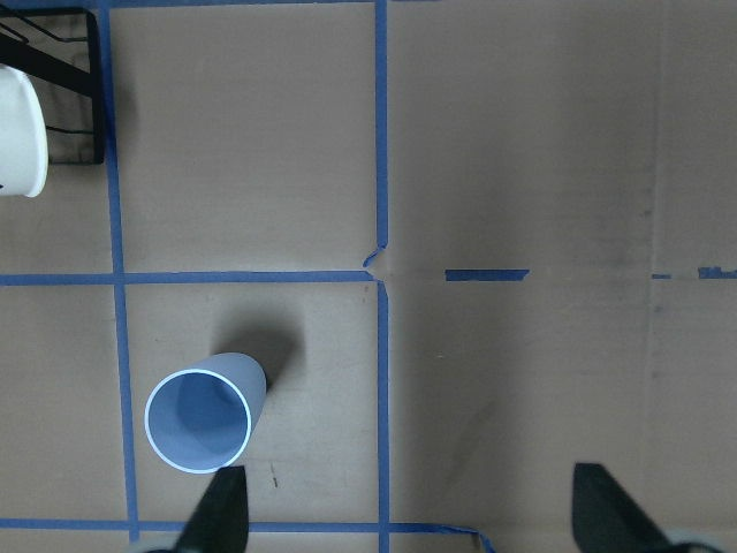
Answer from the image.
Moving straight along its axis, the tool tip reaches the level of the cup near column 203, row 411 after 0.30 m.
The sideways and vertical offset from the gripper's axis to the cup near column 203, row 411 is 0.16 m left and 0.09 m down.
